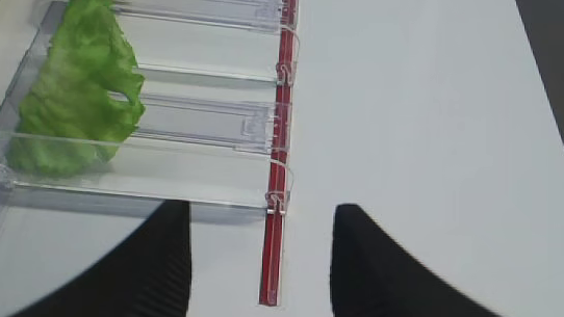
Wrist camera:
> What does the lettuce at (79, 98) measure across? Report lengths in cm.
6.4 cm.
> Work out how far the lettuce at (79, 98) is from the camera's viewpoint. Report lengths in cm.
29.0 cm.
